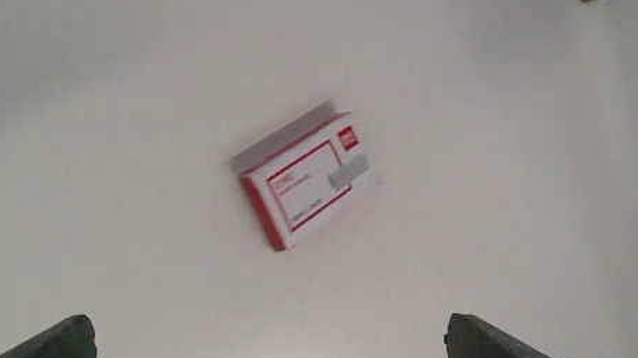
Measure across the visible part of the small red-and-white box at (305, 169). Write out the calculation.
Physical size ~ 4.1 cm
Opposite edges: (290, 144), (333, 216)
Apparent size = sqrt((333 - 290)**2 + (216 - 144)**2) = 84 px
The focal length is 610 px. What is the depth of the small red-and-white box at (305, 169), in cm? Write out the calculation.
Depth = focal length * physical size / apparent size = 610 * 4.1 / 84 = 29.8 cm
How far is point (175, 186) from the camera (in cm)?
24.8
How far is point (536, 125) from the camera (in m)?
0.398
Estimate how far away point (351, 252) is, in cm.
30.5
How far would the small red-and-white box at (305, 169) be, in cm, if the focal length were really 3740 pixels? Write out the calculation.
Depth = focal length * physical size / apparent size = 3740 * 4.1 / 84 = 182.5 cm
